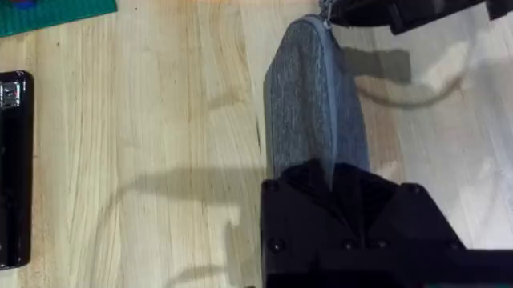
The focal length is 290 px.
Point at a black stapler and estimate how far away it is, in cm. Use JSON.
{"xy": [14, 167], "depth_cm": 26.7}
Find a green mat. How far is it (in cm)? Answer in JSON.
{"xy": [55, 14], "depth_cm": 30.7}
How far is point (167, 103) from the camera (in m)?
0.29
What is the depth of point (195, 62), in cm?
30.1
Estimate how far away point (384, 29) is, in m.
0.31
